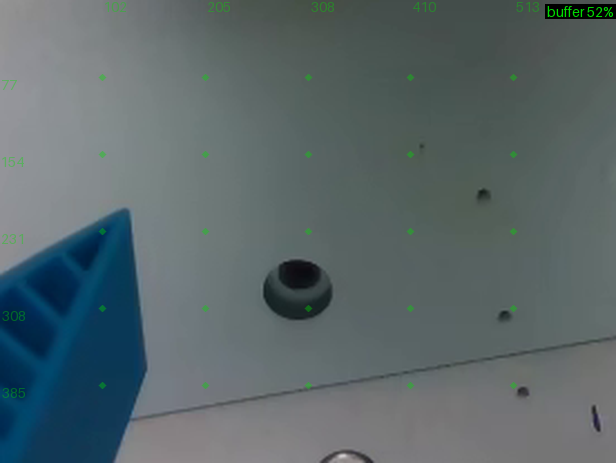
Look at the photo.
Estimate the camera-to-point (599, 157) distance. 13.3 inches
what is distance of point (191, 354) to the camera 14.5 inches
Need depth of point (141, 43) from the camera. 12.9 inches
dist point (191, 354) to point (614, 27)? 5.6 inches
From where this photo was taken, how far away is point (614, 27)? 12.7 inches
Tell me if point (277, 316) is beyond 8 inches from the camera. Yes
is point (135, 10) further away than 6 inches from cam Yes
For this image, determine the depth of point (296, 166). 13.4 inches
